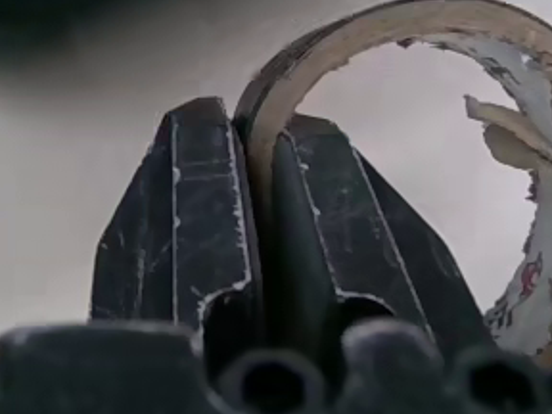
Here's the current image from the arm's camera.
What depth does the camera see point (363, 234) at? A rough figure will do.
It's 7 cm away.
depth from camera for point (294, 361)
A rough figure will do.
Point (294, 361) sits about 6 cm away.
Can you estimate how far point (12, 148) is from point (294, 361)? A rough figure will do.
Somewhere around 9 cm.
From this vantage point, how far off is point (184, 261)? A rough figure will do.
About 7 cm.
